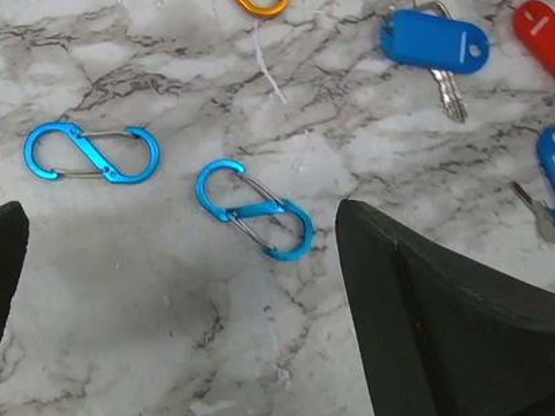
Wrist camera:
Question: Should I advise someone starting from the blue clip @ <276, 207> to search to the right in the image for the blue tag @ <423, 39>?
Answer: yes

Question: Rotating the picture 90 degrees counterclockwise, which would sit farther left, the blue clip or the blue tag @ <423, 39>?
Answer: the blue tag

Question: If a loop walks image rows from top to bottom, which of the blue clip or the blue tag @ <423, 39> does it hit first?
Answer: the blue tag

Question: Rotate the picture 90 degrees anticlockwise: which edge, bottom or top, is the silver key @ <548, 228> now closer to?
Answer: top

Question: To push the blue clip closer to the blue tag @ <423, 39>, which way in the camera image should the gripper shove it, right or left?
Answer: right

